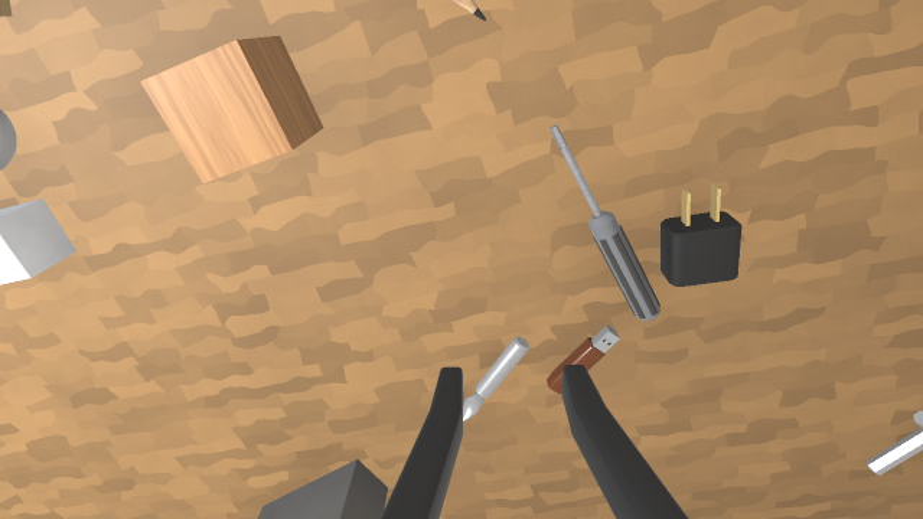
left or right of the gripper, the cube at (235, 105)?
Left.
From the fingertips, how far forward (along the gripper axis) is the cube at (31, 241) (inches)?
4.0 inches.
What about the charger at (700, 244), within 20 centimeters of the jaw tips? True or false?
True.
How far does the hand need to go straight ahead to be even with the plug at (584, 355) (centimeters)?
10.4 centimeters.
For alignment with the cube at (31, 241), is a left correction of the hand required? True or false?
True.
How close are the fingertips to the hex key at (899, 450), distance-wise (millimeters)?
295 millimeters.
